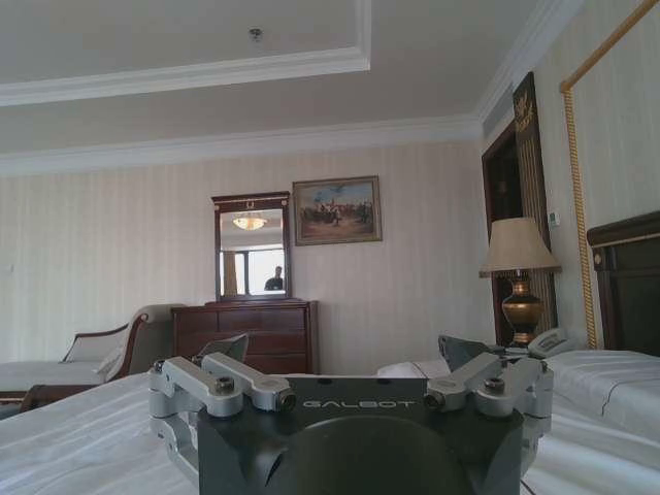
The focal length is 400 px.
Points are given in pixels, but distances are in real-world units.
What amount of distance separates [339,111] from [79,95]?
6.517ft

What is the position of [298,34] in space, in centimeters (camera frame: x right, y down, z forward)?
(-17.6, -137.0, 254.8)

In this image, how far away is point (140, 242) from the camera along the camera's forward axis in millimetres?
3815

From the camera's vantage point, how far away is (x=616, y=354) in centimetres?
143.8

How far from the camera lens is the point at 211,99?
10.156 ft

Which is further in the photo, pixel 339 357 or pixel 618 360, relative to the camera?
pixel 339 357

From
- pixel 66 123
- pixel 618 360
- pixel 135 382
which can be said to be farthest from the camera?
pixel 66 123

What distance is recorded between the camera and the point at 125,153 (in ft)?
12.837

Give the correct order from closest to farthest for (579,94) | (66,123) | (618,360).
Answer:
(618,360) → (579,94) → (66,123)

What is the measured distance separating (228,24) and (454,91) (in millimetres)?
1758

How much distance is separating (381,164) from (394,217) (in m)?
0.497

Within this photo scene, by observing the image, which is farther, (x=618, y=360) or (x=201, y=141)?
(x=201, y=141)

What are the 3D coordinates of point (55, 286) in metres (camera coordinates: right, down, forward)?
(-2.606, 0.343, 3.849)

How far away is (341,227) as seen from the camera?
363.4cm

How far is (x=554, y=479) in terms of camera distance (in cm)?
55.9

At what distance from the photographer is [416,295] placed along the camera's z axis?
11.549ft

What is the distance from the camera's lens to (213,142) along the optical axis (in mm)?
3832

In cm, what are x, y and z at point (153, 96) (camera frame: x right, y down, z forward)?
(-129.2, -115.1, 299.5)

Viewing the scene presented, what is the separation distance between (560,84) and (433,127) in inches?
63.81

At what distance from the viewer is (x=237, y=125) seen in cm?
359.8

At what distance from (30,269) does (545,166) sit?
4477 mm

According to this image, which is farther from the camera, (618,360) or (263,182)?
(263,182)

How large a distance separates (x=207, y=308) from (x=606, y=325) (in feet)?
8.593
